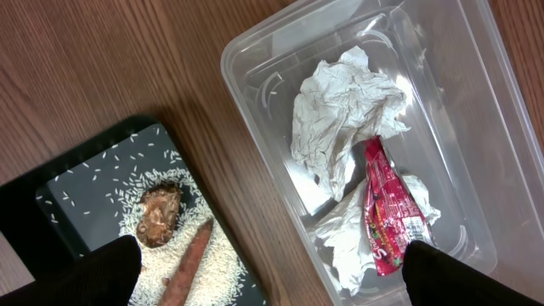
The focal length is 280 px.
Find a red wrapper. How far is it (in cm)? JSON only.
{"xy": [395, 222], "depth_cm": 27.3}
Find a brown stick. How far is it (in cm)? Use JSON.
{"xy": [176, 292], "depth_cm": 28.7}
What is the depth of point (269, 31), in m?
0.192
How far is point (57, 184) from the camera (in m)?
0.294
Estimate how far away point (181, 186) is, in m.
0.299
